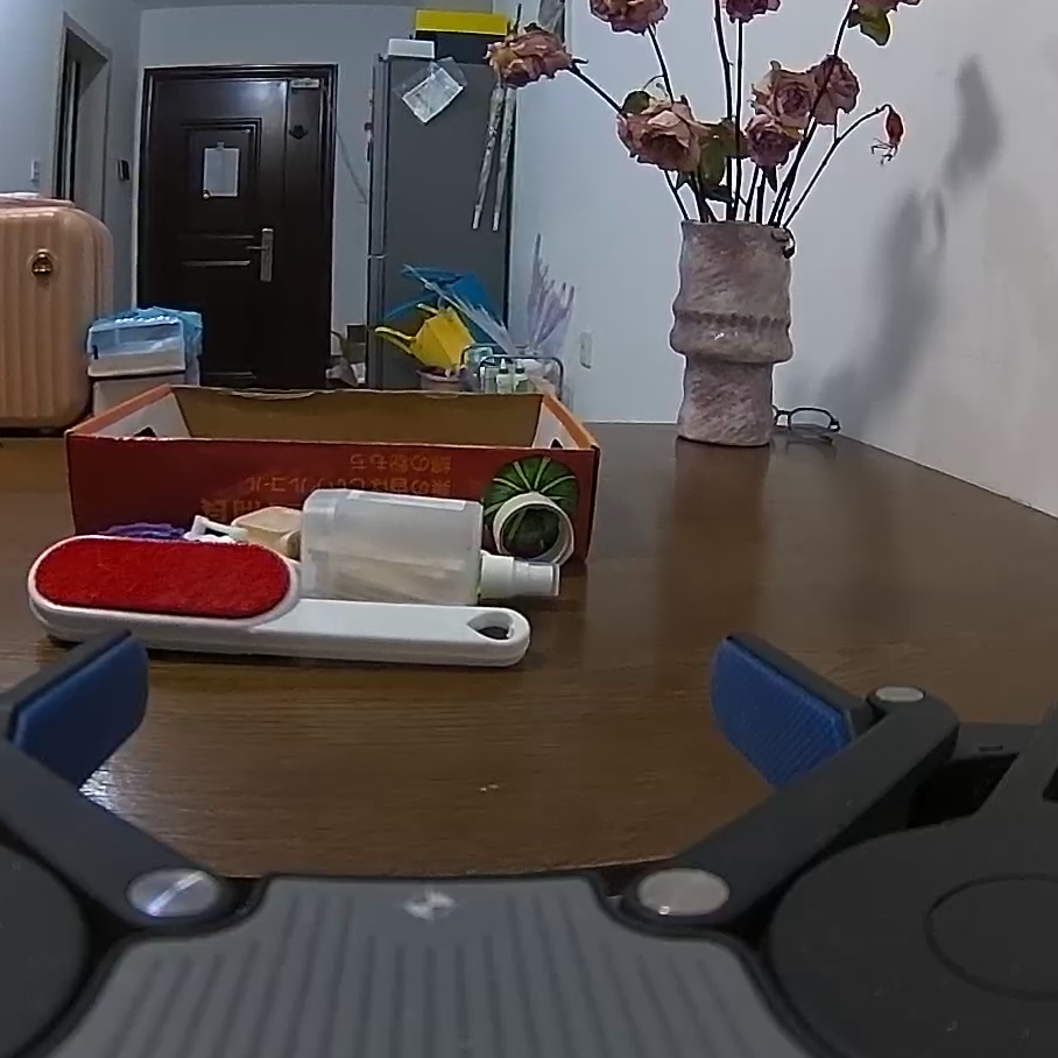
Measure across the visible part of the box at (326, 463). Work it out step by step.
Physical size ~ 32.1 cm
Edges: (67, 451), (595, 476)
Apparent size = sqrt((595 - 67)**2 + (476 - 451)**2) = 529 px
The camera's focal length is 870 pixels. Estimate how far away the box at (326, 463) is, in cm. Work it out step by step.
Depth = focal length * physical size / apparent size = 870 * 32.1 / 529 = 52.8 cm
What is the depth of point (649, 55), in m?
1.720
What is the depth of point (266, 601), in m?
0.371
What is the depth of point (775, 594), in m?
0.465
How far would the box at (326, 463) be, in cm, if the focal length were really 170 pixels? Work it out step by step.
Depth = focal length * physical size / apparent size = 170 * 32.1 / 529 = 10.3 cm
